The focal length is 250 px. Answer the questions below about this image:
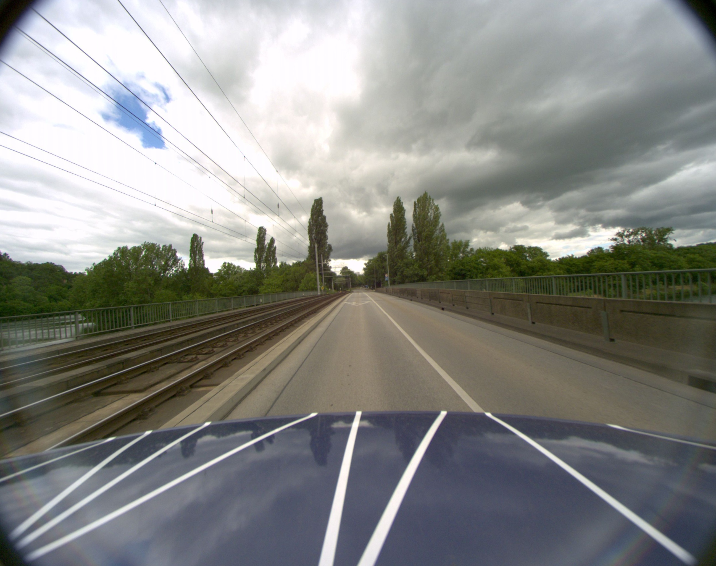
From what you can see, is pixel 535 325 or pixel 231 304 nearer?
pixel 535 325

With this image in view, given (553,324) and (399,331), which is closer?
(553,324)

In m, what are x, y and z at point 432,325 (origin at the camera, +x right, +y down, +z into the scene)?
(2.78, 1.51, 9.47)

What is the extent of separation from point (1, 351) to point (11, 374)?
2334 millimetres

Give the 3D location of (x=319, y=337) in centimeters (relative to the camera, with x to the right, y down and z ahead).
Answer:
(-129, 166, 805)

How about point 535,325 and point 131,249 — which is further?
point 131,249

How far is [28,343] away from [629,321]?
14453 mm

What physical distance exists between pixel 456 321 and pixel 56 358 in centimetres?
1267

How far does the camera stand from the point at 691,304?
5499 millimetres

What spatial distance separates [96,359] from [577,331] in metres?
12.2

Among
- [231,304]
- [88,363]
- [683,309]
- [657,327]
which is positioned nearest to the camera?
[657,327]

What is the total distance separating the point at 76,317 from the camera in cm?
848

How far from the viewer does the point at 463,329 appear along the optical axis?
28.2 ft

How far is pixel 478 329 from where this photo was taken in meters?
8.36

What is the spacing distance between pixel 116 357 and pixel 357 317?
8.97 meters

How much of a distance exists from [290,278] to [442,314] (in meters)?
63.0

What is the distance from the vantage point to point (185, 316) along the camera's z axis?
1370cm

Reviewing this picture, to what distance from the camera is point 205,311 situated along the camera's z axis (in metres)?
15.5

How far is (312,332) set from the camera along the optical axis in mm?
8849

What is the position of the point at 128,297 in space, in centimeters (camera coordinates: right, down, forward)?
(-7215, 363, 7845)

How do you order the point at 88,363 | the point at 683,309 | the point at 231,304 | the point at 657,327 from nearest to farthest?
the point at 657,327 → the point at 683,309 → the point at 88,363 → the point at 231,304

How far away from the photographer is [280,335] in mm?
8779

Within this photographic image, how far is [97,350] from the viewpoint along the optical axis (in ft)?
25.9
